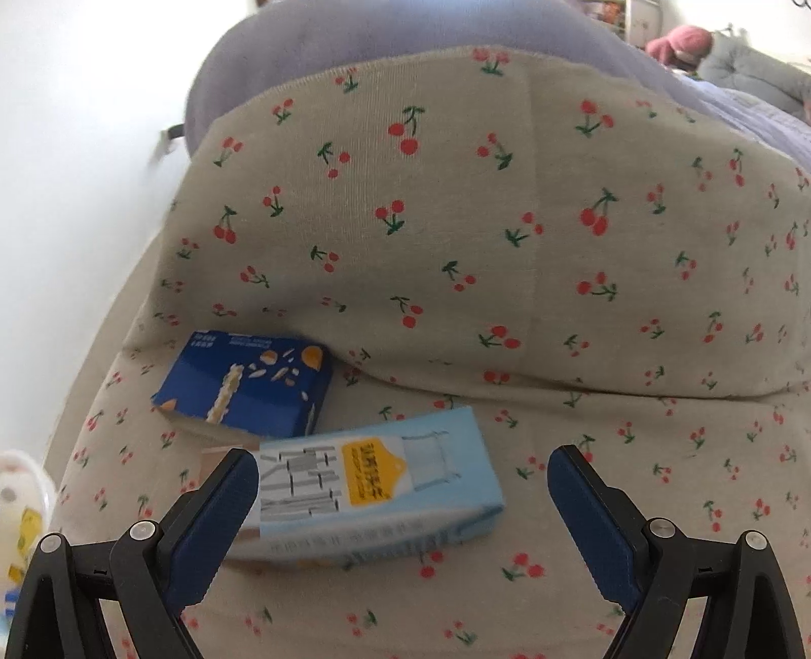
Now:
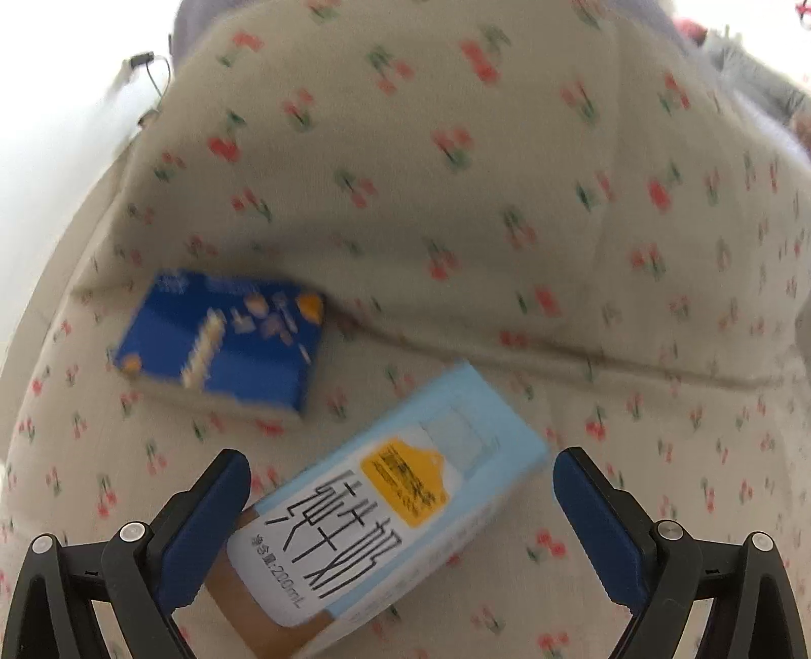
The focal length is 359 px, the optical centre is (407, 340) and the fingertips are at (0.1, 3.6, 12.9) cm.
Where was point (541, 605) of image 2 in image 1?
[515, 622]
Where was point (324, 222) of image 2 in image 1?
[310, 287]
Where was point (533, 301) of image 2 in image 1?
[492, 337]
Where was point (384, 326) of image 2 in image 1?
[377, 370]
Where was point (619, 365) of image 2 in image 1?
[605, 393]
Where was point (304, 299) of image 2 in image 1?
[307, 350]
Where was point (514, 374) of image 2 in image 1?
[497, 406]
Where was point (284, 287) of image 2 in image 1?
[293, 341]
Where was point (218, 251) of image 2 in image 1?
[236, 313]
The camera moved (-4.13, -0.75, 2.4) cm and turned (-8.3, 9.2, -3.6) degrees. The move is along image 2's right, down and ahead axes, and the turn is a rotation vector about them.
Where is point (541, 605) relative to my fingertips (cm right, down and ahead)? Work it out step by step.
Match in image 1: (515, 622)
Lens distortion: too large to triangulate
Depth ≈ 12.5 cm
Right of the camera ≈ 6.3 cm
Down from the camera ≈ 12.4 cm
Offset = (right, down, depth) - fingertips = (6.3, 12.4, 12.5) - (0.1, 3.6, 12.9) = (6.2, 8.8, -0.4) cm
Between the fingers? no
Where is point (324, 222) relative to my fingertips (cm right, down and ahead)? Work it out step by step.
Match in image 1: (310, 287)
Lens distortion: small
Corrected for the turn = (310, 287) rotated by (8.3, -9.2, 3.6) degrees = (246, 219)
Parallax in x = 246 - 324 = -78 px
Pixels from centre = 246 - 407 = -161 px
Depth = (focal length × move right - pixels from centre × move ahead) / parallax = (359 × (-4.13) - (-161) × 2.4) / (-78) = (-1482.67 - (-386.4)) / (-78) = -1096.27 / (-78) = 14.1 cm
Right of the camera ≈ -3.4 cm
Down from the camera ≈ -4.8 cm
Offset = (right, down, depth) - fingertips = (-3.4, -4.8, 14.1) - (0.1, 3.6, 12.9) = (-3.5, -8.4, 1.2) cm
Between the fingers? no
